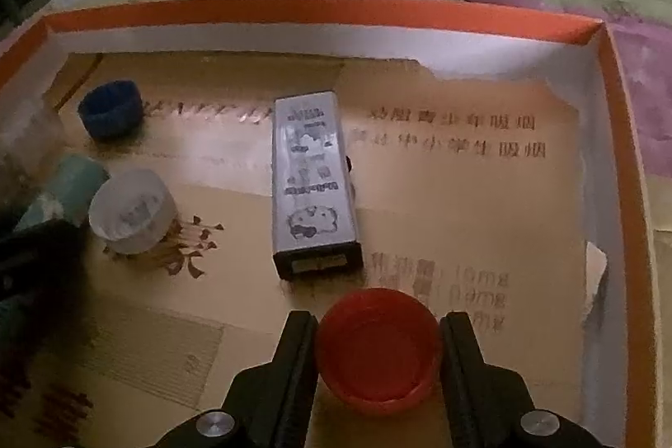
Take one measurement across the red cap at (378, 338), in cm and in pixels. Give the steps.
Real span ≈ 3.1 cm
Opposite edges: (378, 287), (378, 416)
Span in pixels = 416 - 287 = 129 px
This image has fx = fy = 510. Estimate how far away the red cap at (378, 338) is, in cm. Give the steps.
Depth = focal length × real span / span in pixels = 510 × 3.1 / 129 = 12.3 cm
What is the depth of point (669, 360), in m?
0.127
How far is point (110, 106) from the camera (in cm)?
20.7
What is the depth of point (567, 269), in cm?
14.6
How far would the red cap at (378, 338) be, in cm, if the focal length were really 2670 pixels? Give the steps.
Depth = focal length × real span / span in pixels = 2670 × 3.1 / 129 = 64.2 cm
